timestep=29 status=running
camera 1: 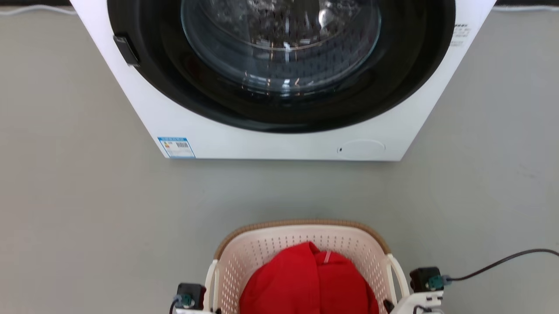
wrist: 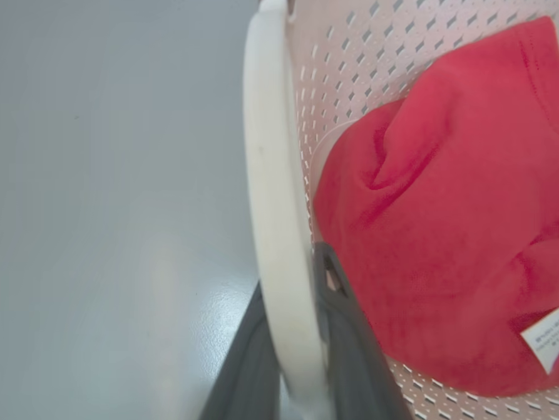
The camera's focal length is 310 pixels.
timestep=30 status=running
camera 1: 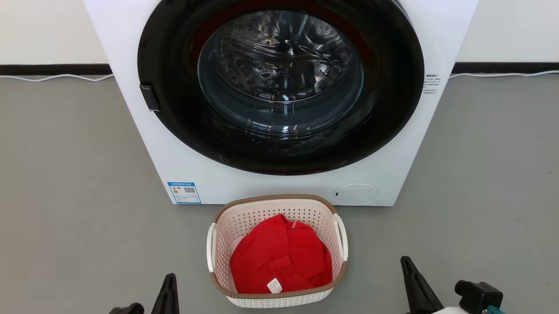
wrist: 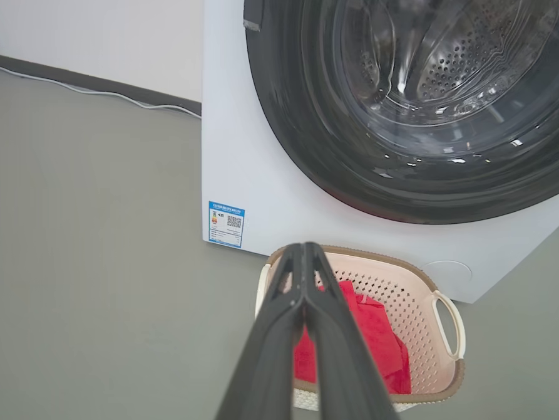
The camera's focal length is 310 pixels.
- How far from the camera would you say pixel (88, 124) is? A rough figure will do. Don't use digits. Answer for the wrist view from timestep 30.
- one hundred one centimetres
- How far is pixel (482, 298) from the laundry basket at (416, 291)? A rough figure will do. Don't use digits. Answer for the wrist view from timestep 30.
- thirty-three centimetres
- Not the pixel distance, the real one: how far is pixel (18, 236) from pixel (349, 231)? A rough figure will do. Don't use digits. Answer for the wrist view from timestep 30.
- sixty-eight centimetres
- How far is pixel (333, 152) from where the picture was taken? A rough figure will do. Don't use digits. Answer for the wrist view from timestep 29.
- nineteen centimetres
